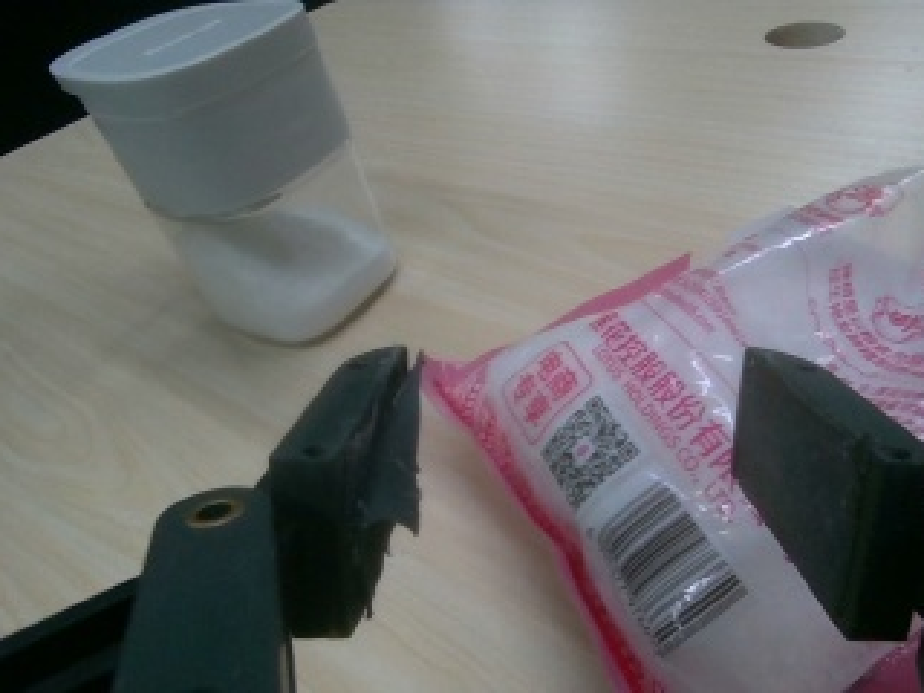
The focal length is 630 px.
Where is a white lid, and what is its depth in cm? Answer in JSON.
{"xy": [200, 85], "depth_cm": 19.5}
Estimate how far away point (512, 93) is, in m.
0.427
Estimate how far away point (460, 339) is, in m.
0.253
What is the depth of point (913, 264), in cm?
18.4
